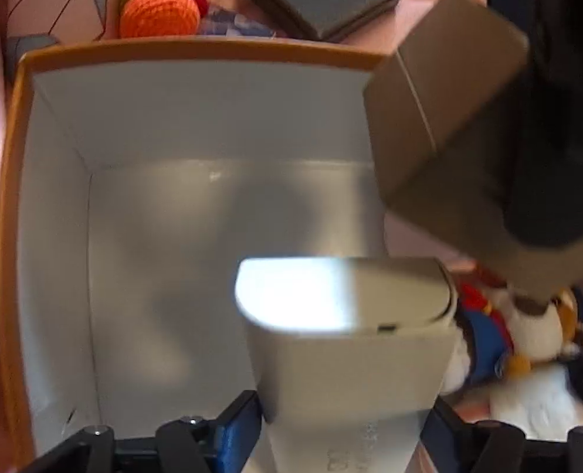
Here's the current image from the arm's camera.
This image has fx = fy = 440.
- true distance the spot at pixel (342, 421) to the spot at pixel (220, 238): 13.7 centimeters.
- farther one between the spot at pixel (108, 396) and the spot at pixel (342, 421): The spot at pixel (108, 396).
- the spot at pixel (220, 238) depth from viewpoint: 22.4 centimeters.
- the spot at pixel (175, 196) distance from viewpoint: 22.3 centimeters.
